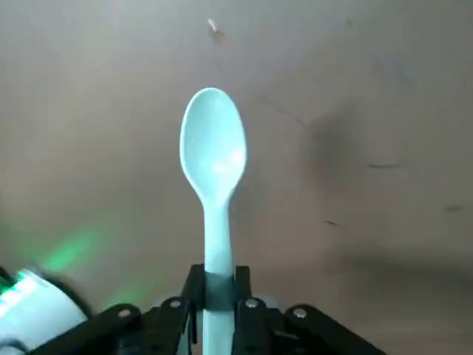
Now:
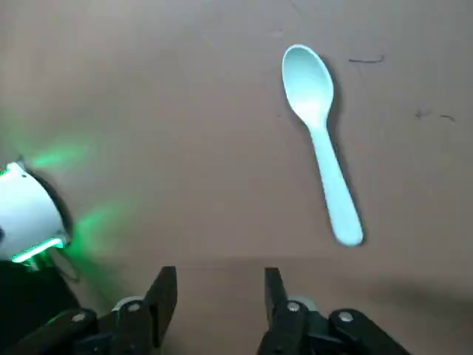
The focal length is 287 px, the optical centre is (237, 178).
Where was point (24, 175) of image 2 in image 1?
[35, 279]
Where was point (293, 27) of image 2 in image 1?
[300, 139]
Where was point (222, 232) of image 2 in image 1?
hidden
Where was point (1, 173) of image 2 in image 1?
[12, 281]
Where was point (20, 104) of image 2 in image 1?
[22, 214]
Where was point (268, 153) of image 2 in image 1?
[294, 250]
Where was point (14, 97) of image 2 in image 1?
[16, 208]
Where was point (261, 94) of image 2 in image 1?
[277, 198]
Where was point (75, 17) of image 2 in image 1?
[70, 137]
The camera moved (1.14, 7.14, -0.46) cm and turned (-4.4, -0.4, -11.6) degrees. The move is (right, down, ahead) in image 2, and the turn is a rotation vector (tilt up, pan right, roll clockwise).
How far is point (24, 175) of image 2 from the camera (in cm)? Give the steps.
Same point in image 1: (35, 279)
Lens distortion: small
With the camera's turn undone = (35, 279) rotated by (4.4, 0.4, 11.6) degrees = (28, 214)
Shift in y = 214 − 175 = 39 px
Pixels from centre = 214 − 178 = 36 px
Depth = (focal length × move down − pixels from centre × move ahead) ÷ shift = (287 × 7.14 − 36 × (-0.46)) ÷ 39 = (2049.18 − (-16.56)) ÷ 39 = 2065.74 ÷ 39 = 53.0 cm
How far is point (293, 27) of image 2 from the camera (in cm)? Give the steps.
Same point in image 1: (300, 139)
Lens distortion: small
With the camera's turn undone = (300, 139) rotated by (4.4, 0.4, 11.6) degrees = (312, 130)
Shift in y = 130 − 27 = 103 px
Pixels from centre = 130 − 178 = -48 px
Depth = (focal length × move down − pixels from centre × move ahead) ÷ shift = (287 × 7.14 − (-48) × (-0.46)) ÷ 103 = (2049.18 − 22.08) ÷ 103 = 2027.1 ÷ 103 = 19.7 cm
